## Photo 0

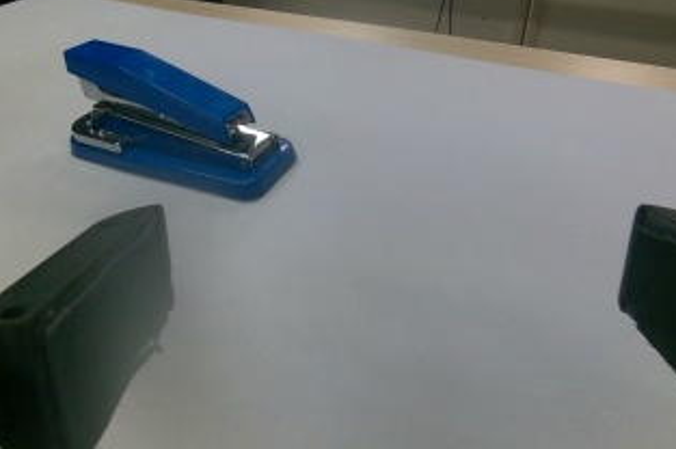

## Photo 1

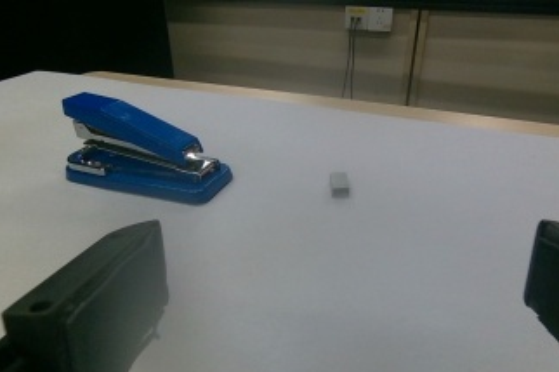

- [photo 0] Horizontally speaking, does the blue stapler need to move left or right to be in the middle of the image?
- right
